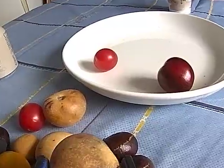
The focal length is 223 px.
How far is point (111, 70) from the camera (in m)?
0.30
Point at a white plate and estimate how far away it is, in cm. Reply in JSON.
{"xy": [222, 32], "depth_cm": 28.7}
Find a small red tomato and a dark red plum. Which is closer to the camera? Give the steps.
Small red tomato: at (105, 60), depth ≈ 28.6 cm
Dark red plum: at (175, 75), depth ≈ 21.5 cm
Comparison: 21.5 < 28.6
Closer: dark red plum
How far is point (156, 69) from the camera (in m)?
0.29
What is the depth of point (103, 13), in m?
0.53
